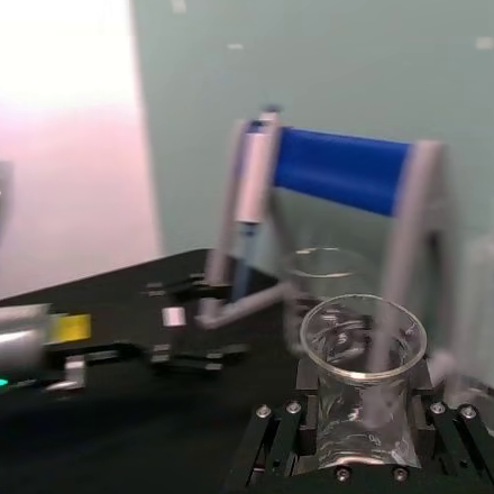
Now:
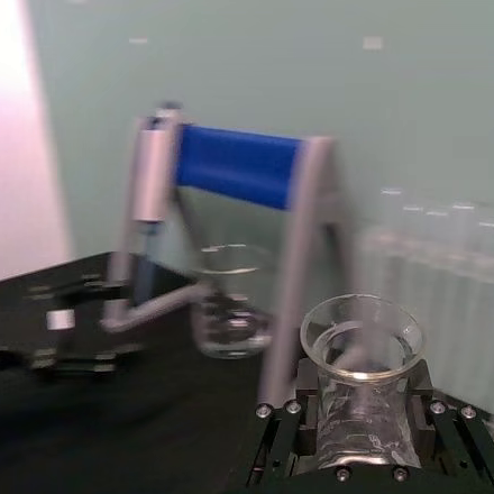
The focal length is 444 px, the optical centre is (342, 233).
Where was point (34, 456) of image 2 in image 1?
[144, 443]
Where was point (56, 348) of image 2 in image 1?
[171, 344]
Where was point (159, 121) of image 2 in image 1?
[262, 125]
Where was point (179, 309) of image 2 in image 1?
[266, 308]
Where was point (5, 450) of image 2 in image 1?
[119, 435]
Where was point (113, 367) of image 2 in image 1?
[221, 366]
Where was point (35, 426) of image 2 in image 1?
[143, 414]
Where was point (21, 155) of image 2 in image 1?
[123, 156]
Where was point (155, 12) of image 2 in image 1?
[254, 18]
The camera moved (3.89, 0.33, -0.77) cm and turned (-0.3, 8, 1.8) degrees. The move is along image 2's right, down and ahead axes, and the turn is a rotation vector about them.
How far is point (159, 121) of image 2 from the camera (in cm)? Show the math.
In image 1: (262, 125)
Lens distortion: small
With the camera's turn undone = (262, 125) rotated by (0.3, -8, -1.8) degrees = (192, 122)
Shift in x = 192 − 159 = 33 px
Pixels from centre = 192 − 342 = -150 px
Depth = (focal length × move right − pixels from centre × move ahead) ÷ shift = (444 × 3.89 − (-150) × (-0.77)) ÷ 33 = (1727.16 − 115.5) ÷ 33 = 1611.66 ÷ 33 = 48.8 cm
